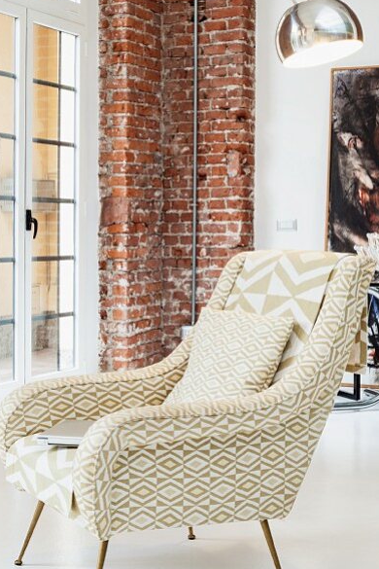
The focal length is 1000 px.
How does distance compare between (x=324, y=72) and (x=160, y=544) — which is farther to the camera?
(x=324, y=72)

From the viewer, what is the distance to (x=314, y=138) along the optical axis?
21.9 feet

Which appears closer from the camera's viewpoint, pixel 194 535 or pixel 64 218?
pixel 194 535

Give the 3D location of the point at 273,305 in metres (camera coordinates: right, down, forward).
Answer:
(0.30, 0.07, 3.54)

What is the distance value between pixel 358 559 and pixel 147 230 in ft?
12.7

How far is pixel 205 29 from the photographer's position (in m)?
6.88

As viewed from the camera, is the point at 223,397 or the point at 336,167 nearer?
the point at 223,397

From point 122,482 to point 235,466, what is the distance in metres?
0.35

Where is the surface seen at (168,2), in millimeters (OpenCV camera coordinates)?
(-148, -2008, 6984)

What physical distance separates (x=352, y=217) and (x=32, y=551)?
12.2 ft

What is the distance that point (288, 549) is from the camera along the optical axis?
345 cm

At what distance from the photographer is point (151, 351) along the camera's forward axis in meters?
7.02

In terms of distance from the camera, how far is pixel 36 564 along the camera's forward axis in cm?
325

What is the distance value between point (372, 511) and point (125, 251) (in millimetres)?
3152

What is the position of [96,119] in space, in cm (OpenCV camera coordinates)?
(-63, -112, 670)

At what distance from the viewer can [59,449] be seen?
119 inches

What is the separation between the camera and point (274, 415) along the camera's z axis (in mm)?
3037

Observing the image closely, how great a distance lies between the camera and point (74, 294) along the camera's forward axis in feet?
21.6

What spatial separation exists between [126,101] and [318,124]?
1297 mm

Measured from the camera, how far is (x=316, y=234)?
6.68 meters

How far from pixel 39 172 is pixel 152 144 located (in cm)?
106
